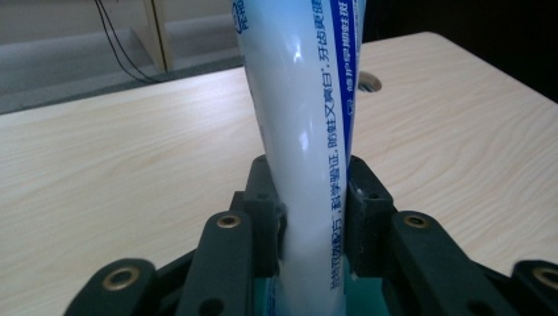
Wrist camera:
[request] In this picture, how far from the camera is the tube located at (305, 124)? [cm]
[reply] 7.6cm
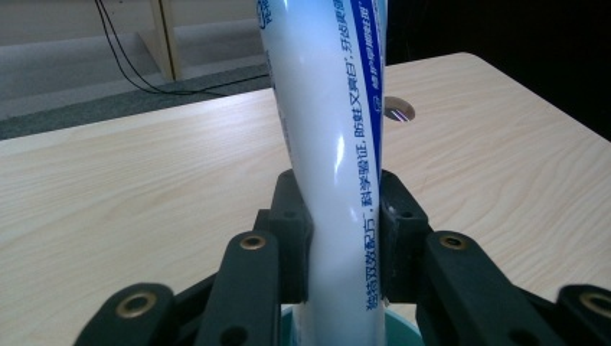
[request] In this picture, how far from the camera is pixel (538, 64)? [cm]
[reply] 72.7cm
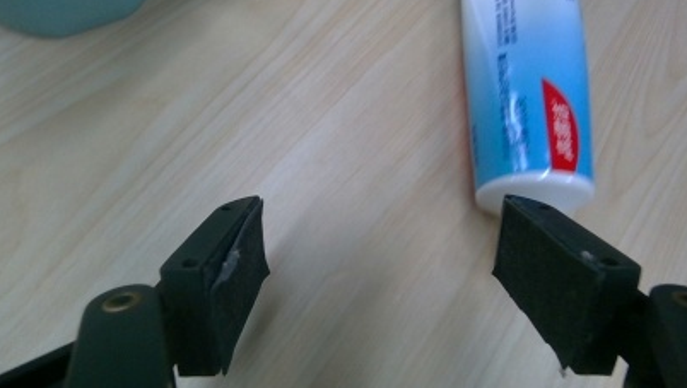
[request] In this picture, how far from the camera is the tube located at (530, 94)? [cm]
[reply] 12.8cm
